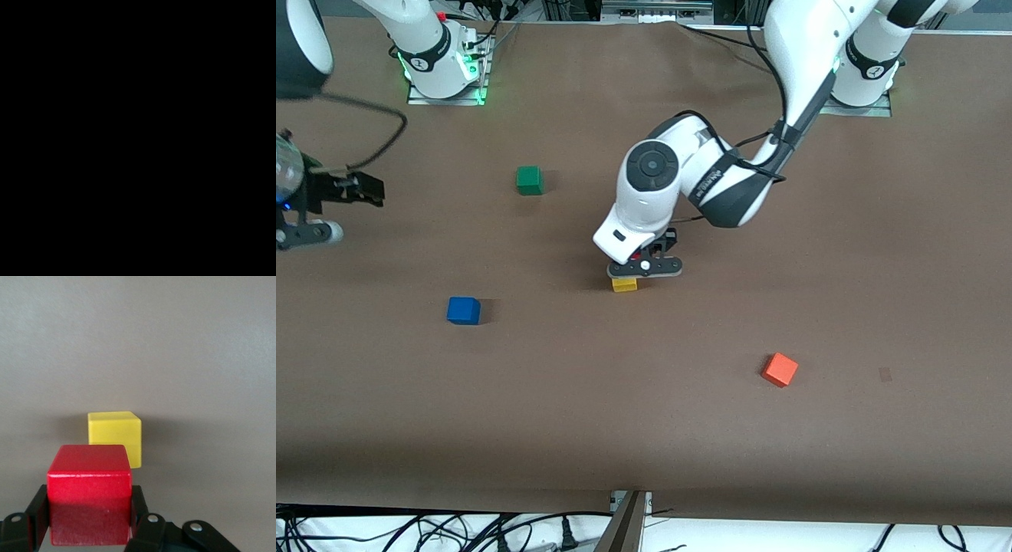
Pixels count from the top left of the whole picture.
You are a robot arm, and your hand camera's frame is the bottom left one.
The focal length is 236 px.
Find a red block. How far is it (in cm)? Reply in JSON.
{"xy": [89, 494], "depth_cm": 13.7}
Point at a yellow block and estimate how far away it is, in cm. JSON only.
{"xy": [115, 436], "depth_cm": 22.2}
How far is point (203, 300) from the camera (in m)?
0.258
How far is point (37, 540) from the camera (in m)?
0.126
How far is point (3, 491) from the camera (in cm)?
27.4
